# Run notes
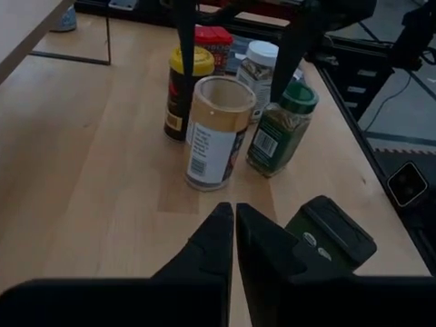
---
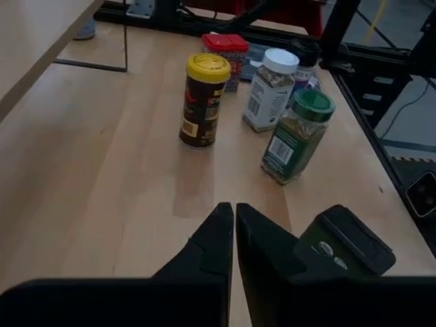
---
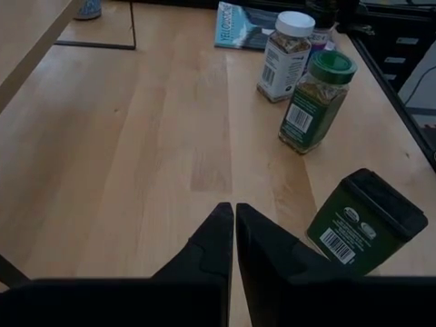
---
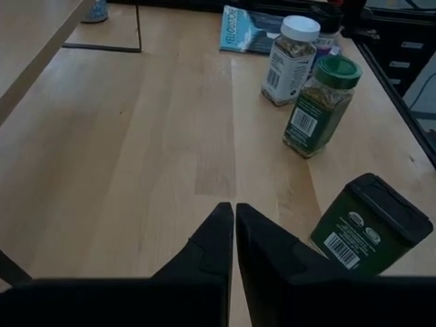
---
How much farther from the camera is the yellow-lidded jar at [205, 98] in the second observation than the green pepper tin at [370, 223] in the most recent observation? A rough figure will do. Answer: 12cm
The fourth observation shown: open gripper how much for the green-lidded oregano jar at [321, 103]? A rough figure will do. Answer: ~5cm
